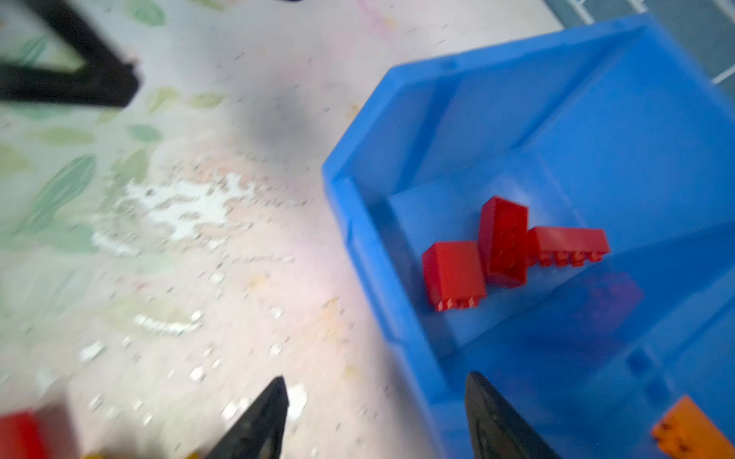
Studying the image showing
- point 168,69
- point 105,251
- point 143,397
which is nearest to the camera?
point 143,397

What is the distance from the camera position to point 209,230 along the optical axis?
19.7cm

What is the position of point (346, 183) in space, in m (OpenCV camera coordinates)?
(-0.015, -0.031, 0.162)

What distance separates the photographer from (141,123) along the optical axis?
0.216m

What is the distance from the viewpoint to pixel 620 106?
0.208 metres

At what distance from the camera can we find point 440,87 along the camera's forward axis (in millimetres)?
142

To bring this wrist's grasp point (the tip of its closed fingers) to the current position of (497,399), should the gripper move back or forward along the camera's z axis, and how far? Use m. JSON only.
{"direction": "back", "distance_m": 0.018}

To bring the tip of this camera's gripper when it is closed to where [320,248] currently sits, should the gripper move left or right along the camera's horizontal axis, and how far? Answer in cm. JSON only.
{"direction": "left", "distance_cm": 4.0}

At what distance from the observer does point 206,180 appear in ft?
0.687

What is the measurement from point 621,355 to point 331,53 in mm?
327

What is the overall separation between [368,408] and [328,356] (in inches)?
1.64

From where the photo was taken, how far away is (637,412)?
10.3 centimetres

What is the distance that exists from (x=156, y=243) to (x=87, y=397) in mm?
92

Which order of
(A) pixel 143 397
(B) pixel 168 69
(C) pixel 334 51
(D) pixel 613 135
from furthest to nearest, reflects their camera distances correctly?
(C) pixel 334 51
(B) pixel 168 69
(D) pixel 613 135
(A) pixel 143 397

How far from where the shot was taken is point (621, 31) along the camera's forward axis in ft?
0.585

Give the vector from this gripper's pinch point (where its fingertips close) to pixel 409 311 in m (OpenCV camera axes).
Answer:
(0.021, -0.013, 0.045)

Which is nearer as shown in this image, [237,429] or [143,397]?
[237,429]

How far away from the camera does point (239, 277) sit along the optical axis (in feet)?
0.620

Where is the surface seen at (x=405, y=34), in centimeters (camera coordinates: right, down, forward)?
(4.4, -23.0, 31.5)

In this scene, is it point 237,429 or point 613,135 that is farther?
point 613,135

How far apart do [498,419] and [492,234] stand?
0.152 m

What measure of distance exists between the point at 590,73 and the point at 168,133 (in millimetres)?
350

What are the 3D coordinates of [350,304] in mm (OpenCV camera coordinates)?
(-15, 48, 196)

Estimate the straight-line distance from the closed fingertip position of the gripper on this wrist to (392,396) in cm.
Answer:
10.1

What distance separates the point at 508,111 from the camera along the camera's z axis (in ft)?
0.648

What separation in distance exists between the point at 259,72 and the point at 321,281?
206 millimetres
